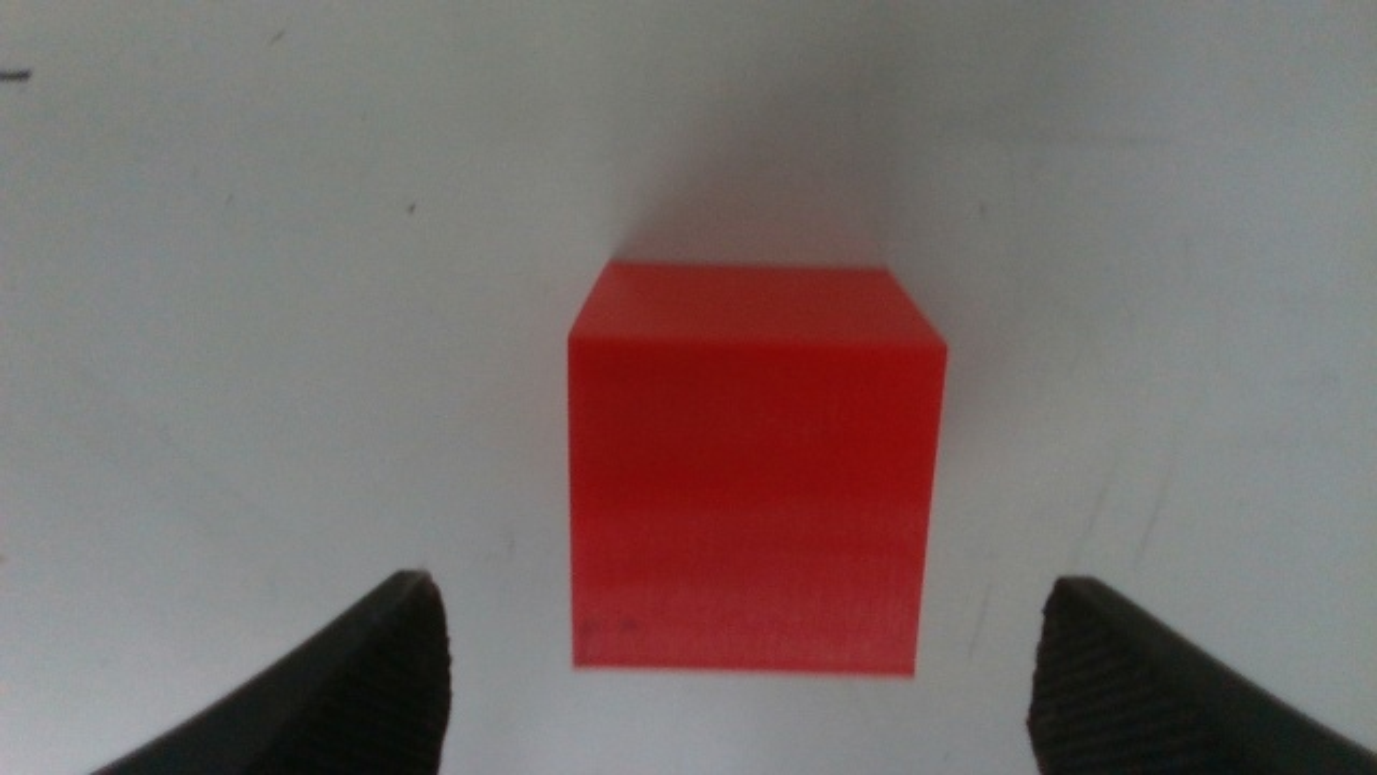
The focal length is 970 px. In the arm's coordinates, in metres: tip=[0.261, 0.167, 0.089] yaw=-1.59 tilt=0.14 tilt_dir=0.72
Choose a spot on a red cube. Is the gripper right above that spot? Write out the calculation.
Red cube: pixel (758, 369)
Going straight down, the gripper lands at: (747, 585)
Gap right in the picture ≈ 0.001 m
Gap up in the picture ≈ 0.031 m
Picture right, in the arm's axes = (cos(yaw), sin(yaw)) = (cos(-1.59), sin(-1.59)) = (-0.019, -1.000)
Picture up, in the arm's axes = (-sin(yaw), cos(yaw)) = (1.000, -0.019)
Move = gap right × picture right + gap up × picture up = 0.001 × (-0.019, -1.000) + 0.031 × (1.000, -0.019) = (0.031, -0.002) m
Target = tip + move = (0.261, 0.167) + (0.031, -0.002) = (0.292, 0.165) m
Length of the move = √(0.031² + (-0.002)²) = 0.031 m
Lined up (within 0.02 m)? 0.031 ≥ 0.02, so no
